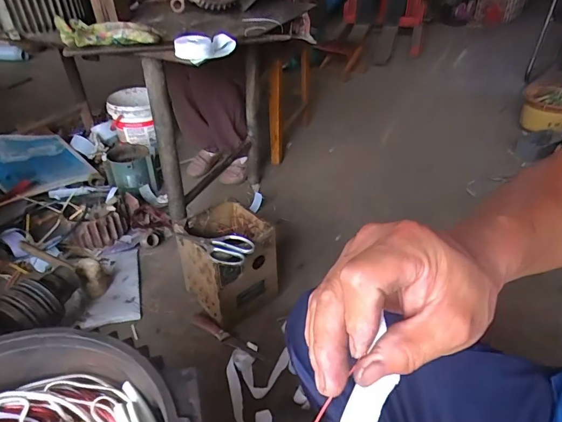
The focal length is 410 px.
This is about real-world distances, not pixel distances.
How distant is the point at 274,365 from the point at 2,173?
3.930 feet

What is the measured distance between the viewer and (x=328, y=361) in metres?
0.212

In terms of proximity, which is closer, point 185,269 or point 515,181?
point 515,181

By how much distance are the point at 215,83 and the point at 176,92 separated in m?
0.203

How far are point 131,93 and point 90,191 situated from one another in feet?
1.985

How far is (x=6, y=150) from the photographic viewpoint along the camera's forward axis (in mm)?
1503

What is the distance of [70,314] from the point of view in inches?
43.82

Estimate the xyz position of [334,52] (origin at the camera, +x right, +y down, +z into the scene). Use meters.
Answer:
(0.296, -0.882, 2.270)

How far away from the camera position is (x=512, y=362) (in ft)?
1.492

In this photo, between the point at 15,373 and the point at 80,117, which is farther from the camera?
the point at 80,117

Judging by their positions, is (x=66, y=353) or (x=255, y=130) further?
(x=255, y=130)

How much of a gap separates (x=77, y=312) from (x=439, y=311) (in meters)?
1.127

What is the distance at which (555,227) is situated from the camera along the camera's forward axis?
1.049 feet

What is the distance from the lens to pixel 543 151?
5.060ft

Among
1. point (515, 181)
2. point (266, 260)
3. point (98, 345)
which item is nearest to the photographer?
point (515, 181)

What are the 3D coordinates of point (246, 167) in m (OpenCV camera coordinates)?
(-0.138, -0.175, 1.619)

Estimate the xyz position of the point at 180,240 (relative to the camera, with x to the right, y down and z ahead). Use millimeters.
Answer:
(-247, 73, 999)

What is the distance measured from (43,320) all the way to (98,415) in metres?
0.511

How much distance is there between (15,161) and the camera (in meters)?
1.513

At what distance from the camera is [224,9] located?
1095 mm

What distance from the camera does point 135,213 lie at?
4.643 ft

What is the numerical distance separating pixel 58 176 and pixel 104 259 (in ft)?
1.661

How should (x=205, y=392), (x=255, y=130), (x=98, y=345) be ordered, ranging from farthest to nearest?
(x=255, y=130), (x=205, y=392), (x=98, y=345)
